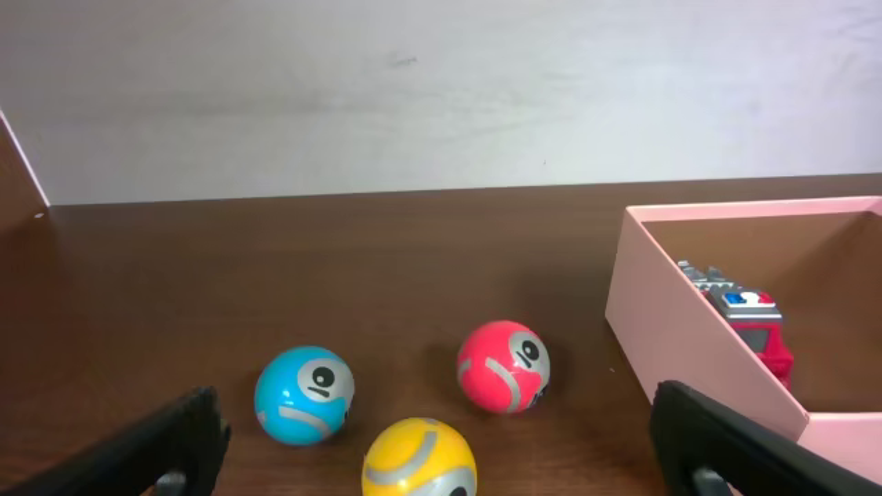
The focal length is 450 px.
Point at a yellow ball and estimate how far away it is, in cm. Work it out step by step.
Pixel: (418, 460)
Edge pixels: (365, 457), (473, 457)
Size in the image = 473 - 365 = 108 px
Actual size: about 5.3 cm
Depth = focal length * actual size / size in the image = 450 * 5.3 / 108 = 22.1 cm
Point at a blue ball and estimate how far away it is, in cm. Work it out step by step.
Pixel: (305, 393)
Edge pixels: (255, 395), (353, 395)
Size in the image = 353 - 255 = 98 px
Actual size: about 5.6 cm
Depth = focal length * actual size / size in the image = 450 * 5.6 / 98 = 25.7 cm
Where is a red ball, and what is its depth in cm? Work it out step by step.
Pixel: (503, 363)
Edge pixels: (458, 367), (549, 367)
Size in the image = 549 - 458 = 91 px
Actual size: about 5.6 cm
Depth = focal length * actual size / size in the image = 450 * 5.6 / 91 = 27.7 cm
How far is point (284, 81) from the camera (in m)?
0.55
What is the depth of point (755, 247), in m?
0.34
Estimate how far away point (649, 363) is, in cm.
30.0
